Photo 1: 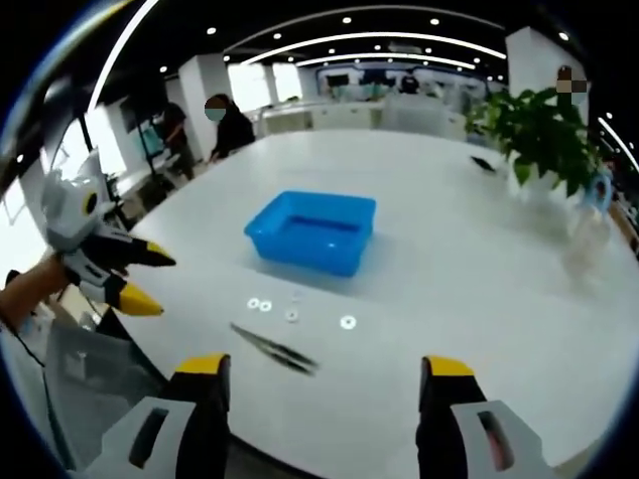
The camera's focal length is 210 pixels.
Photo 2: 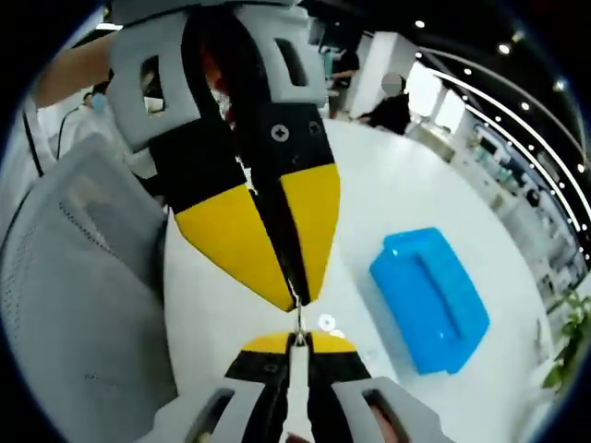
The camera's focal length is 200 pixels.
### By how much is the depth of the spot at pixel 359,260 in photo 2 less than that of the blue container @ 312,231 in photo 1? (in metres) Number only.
0.114

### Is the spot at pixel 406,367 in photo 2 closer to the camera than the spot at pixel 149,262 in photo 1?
yes

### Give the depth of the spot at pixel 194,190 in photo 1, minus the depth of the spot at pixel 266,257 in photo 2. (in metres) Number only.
0.585

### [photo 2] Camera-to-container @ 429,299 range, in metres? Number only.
0.212

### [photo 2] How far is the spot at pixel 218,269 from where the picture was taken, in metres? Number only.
0.192

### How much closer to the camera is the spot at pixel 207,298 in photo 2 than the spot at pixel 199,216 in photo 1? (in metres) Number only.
0.312

